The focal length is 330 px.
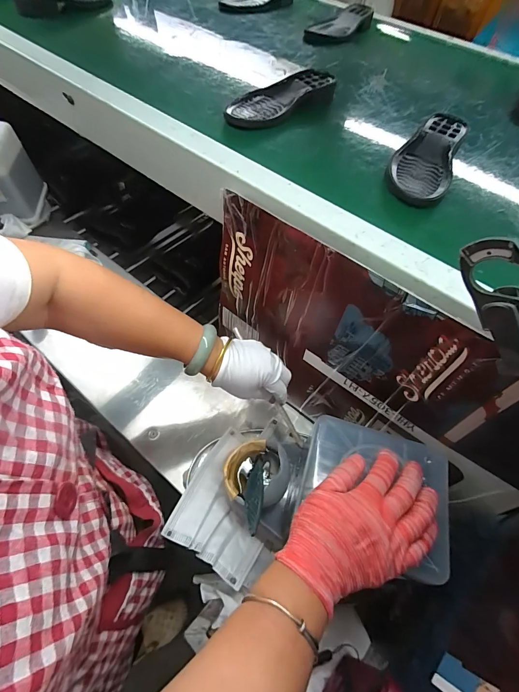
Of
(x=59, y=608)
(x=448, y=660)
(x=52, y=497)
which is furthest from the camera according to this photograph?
(x=448, y=660)

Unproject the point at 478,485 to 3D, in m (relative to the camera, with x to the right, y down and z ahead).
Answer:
(0.263, 0.168, 0.393)

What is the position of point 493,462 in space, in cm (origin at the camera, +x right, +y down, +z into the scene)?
(25.5, 12.7, 35.6)

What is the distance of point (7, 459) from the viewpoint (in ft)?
0.662

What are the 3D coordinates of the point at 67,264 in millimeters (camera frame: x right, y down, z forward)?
(-193, -82, 328)

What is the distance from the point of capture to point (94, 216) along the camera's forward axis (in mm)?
826

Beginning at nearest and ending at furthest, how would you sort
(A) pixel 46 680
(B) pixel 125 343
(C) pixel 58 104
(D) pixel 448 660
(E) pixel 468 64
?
1. (A) pixel 46 680
2. (D) pixel 448 660
3. (B) pixel 125 343
4. (C) pixel 58 104
5. (E) pixel 468 64

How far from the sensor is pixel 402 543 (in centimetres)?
28.8

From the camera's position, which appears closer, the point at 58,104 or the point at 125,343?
the point at 125,343

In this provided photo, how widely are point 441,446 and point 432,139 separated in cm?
42.2

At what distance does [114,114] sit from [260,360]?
393 millimetres

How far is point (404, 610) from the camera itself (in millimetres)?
401

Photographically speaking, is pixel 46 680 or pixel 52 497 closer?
pixel 46 680

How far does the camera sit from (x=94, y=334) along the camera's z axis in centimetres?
36.6

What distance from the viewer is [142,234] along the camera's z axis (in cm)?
81.6

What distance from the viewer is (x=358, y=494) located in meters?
0.303

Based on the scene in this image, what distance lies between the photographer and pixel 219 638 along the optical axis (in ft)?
0.755

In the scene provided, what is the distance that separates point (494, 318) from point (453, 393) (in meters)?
0.112

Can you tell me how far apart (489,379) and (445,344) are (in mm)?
49

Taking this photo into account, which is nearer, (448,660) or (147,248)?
(448,660)

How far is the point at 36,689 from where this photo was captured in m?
0.167

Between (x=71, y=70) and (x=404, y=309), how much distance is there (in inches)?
23.74

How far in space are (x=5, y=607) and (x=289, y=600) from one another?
18.2 cm
